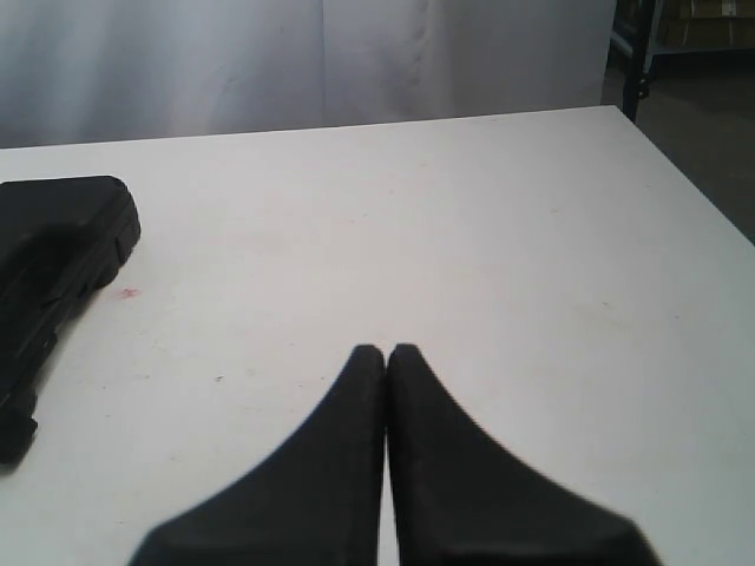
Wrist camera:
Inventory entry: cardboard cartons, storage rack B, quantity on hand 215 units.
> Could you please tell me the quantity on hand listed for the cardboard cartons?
215 units
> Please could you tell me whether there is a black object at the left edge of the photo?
Yes, there is.
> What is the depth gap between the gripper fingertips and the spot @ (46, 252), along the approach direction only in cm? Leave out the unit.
29.4
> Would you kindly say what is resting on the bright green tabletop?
The tabletop is white, not green; a black object rests at its left side.
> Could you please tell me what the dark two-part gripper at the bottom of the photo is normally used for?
It is normally used for grasping and holding objects.
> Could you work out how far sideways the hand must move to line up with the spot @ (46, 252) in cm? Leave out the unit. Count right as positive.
-23.2
